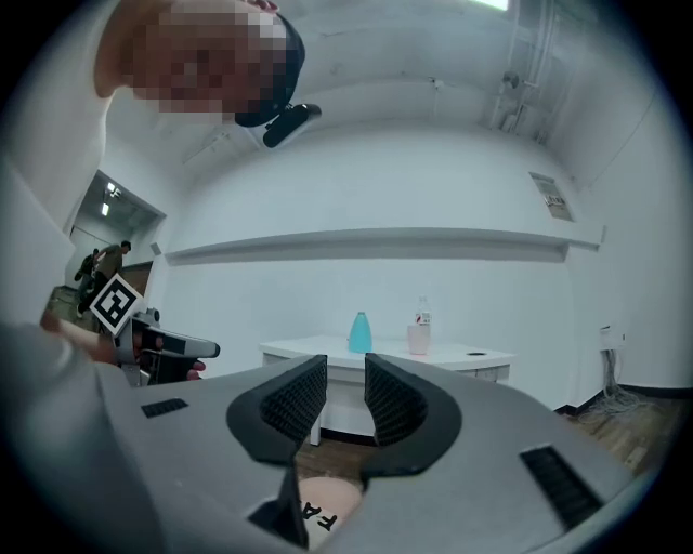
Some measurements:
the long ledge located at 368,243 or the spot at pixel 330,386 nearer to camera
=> The spot at pixel 330,386, it seems.
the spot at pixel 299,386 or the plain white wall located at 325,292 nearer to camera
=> The spot at pixel 299,386, it seems.
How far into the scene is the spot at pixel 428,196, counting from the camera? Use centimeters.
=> About 108.3cm from the camera.
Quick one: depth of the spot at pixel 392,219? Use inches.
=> The spot at pixel 392,219 sits about 42.9in away.
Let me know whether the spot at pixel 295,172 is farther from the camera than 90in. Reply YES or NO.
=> NO
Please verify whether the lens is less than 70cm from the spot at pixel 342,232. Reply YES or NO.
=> NO
